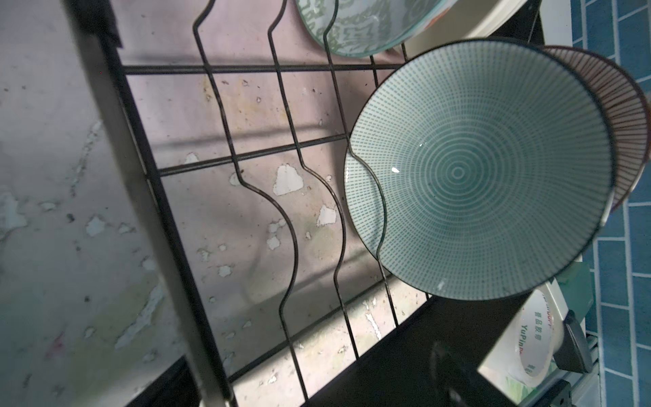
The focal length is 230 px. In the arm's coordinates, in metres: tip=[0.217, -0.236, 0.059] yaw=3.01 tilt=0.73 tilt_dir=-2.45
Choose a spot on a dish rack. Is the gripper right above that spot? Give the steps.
Dish rack: pixel (91, 16)
Going straight down, the gripper lands at: (270, 317)
Gap right in the image ~ -0.083 m
Gap up in the image ~ 0.136 m
Image right, in the arm's axes = (cos(yaw), sin(yaw)) = (cos(3.01), sin(3.01)) = (-0.991, 0.131)
Image up, in the arm's axes = (-sin(yaw), cos(yaw)) = (-0.131, -0.991)
Move = gap right * image right + gap up * image up = -0.083 * (-0.991, 0.131) + 0.136 * (-0.131, -0.991) = (0.064, -0.146) m
Target = tip + move = (0.217, -0.236) + (0.064, -0.146) = (0.281, -0.382) m
Length of the move = sqrt(0.064**2 + (-0.146)**2) = 0.159 m
Lined up (within 0.02 m)? 0.159 >= 0.02, so no
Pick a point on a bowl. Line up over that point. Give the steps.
Bowl: pixel (482, 134)
Going straight down, the gripper lands at: (270, 317)
Gap right in the image ~ 0.093 m
Gap up in the image ~ 0.096 m
Image right, in the arm's axes = (cos(yaw), sin(yaw)) = (cos(3.01), sin(3.01)) = (-0.991, 0.131)
Image up, in the arm's axes = (-sin(yaw), cos(yaw)) = (-0.131, -0.991)
Move = gap right * image right + gap up * image up = 0.093 * (-0.991, 0.131) + 0.096 * (-0.131, -0.991) = (-0.105, -0.083) m
Target = tip + move = (0.217, -0.236) + (-0.105, -0.083) = (0.112, -0.319) m
Length of the move = sqrt((-0.105)**2 + (-0.083)**2) = 0.134 m
Lined up before the move (within 0.02 m)? 0.134 >= 0.02, so no
